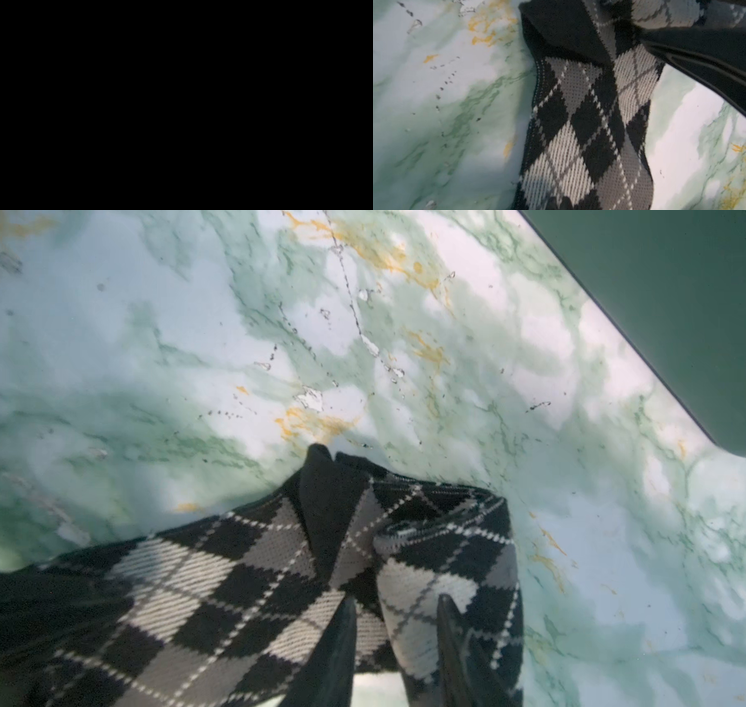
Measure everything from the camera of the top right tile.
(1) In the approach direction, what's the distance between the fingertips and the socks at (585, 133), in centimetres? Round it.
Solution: 2 centimetres
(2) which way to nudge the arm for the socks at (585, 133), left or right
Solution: right
